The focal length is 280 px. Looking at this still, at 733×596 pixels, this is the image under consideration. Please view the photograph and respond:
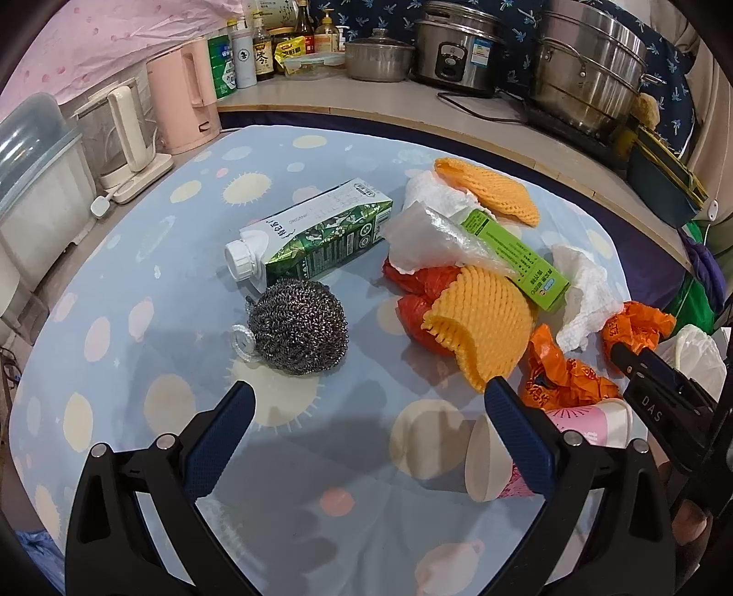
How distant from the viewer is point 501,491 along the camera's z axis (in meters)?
0.104

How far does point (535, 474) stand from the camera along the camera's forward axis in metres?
0.061

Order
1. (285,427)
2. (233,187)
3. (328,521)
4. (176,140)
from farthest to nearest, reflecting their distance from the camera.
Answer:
(176,140) > (233,187) > (285,427) > (328,521)

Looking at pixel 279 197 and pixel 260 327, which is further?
pixel 279 197

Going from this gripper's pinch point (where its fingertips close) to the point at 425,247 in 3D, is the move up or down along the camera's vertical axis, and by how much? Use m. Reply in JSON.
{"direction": "up", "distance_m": 0.066}

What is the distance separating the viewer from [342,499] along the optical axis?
0.132 m

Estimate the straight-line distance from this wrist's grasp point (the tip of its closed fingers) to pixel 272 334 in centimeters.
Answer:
5.5

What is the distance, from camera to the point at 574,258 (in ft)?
0.613

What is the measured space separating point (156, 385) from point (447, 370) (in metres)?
0.212

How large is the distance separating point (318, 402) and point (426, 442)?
72 mm

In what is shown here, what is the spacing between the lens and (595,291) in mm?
172

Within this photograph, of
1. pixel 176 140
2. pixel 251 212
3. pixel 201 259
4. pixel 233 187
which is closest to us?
pixel 201 259

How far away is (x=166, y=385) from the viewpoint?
6.27 inches

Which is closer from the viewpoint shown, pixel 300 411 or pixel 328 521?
pixel 328 521

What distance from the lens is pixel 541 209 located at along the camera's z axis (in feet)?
0.999

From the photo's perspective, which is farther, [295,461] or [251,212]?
[251,212]

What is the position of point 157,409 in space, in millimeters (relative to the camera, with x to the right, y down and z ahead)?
(-150, 80, 148)

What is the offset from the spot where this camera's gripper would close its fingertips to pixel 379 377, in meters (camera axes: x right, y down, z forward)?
(0.008, 0.017, 0.048)

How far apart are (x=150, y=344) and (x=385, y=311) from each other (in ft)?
0.634

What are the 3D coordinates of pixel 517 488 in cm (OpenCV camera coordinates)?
(7.6, 9.6, 10.3)

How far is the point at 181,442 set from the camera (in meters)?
0.064

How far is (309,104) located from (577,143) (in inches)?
22.32

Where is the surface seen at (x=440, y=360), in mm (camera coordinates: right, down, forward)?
(51, 43, 188)

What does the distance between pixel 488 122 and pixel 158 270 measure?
563 mm

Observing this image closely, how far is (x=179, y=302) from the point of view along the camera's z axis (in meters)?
0.199

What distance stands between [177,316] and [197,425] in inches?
6.21

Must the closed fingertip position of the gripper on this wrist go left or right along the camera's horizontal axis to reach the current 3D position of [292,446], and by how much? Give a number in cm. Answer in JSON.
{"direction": "left", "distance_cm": 4.5}
